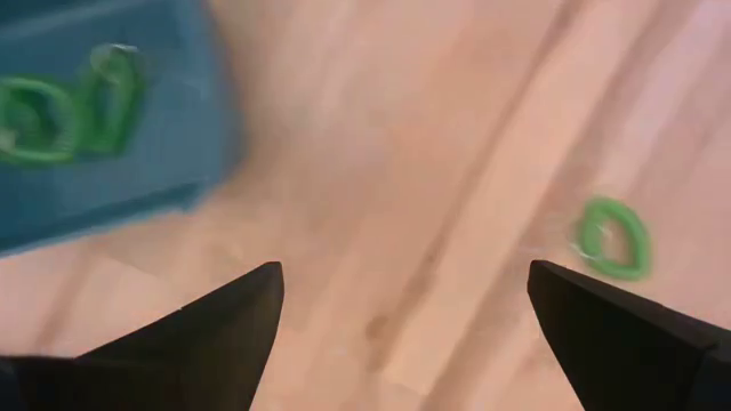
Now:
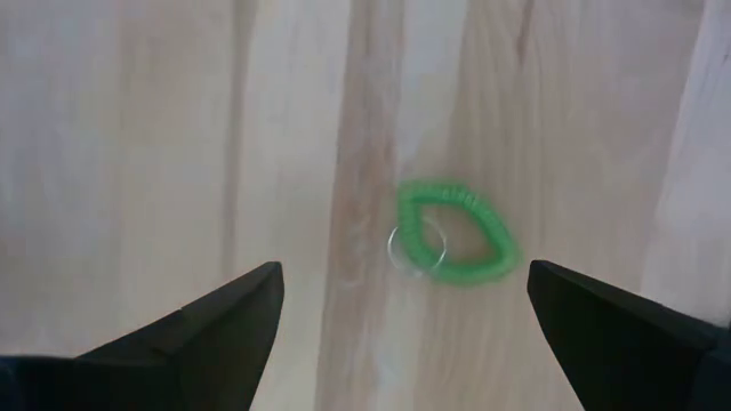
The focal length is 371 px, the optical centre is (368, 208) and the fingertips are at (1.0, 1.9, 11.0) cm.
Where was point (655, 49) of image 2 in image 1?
out of view
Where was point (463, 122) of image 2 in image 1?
[646, 175]
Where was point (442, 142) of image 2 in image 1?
[629, 182]
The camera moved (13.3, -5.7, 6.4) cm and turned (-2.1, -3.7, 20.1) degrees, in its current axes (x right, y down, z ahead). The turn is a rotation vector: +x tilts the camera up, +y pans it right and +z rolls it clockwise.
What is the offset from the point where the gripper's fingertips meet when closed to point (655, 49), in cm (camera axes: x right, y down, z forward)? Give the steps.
Match in image 1: out of view, so can't triangulate
Depth by eye ≈ 15.0 cm
Right of the camera ≈ 11.8 cm
Down from the camera ≈ -6.5 cm
From the fingertips = (right, down, depth) - fingertips = (11.8, -6.5, 15.0) - (1.0, 1.9, 11.0) = (10.8, -8.4, 4.0) cm
Between the fingers? no
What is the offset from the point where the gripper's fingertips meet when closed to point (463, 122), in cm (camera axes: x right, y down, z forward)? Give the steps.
Match in image 1: (646, 175)
Lens distortion: small
With the camera's turn undone = (646, 175) rotated by (2.1, 3.7, -20.1) degrees = (655, 56)
Parallax in x = 655 - 463 = 192 px
Pixels from centre = 655 - 368 = 287 px
Depth = (focal length × move right - pixels from centre × move ahead) / parallax = (371 × 13.3 - 287 × 6.4) / 192 = (4934.3 - 1836.8) / 192 = 3097.5 / 192 = 16.1 cm
Right of the camera = (x - centre x) × depth / focal length = (463 - 368) × 16.1 / 371 = 4.1 cm
Down from the camera = (y - centre y) × depth / focal length = (122 - 208) × 16.1 / 371 = -3.7 cm
From the fingertips = (right, down, depth) - fingertips = (4.1, -3.7, 16.1) - (1.0, 1.9, 11.0) = (3.1, -5.6, 5.1) cm
Between the fingers? no
